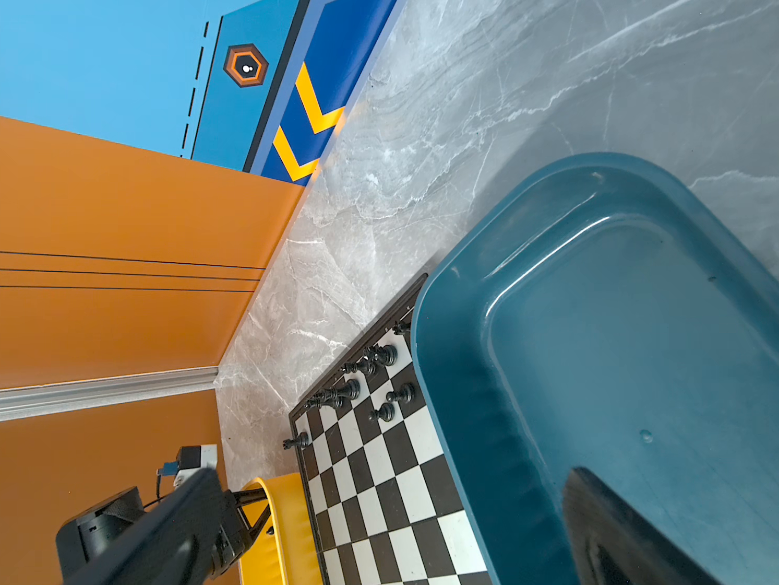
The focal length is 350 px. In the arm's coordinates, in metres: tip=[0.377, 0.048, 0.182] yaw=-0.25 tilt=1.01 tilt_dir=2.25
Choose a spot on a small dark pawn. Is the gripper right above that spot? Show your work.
Small dark pawn: at (386, 413)
Going straight down, the gripper lands at: (614, 394)
Error right in the image ≈ -0.180 m
Error up in the image ≈ -0.044 m
Image right, in the arm's axes = (cos(yaw), sin(yaw)) = (cos(-0.25), sin(-0.25)) = (0.969, -0.247)
Image up, in the arm's axes = (-sin(yaw), cos(yaw)) = (0.247, 0.969)
Move = error right * image right + error up * image up = -0.180 * (0.969, -0.247) + (-0.044) * (0.247, 0.969) = (-0.185, 0.002) m
Goal = tip + move = (0.377, 0.048) + (-0.185, 0.002) = (0.192, 0.050) m
Distance to move = sqrt((-0.185)^2 + 0.002^2) = 0.185 m
Lined up (within 0.02 m)? 0.185 >= 0.02, so no
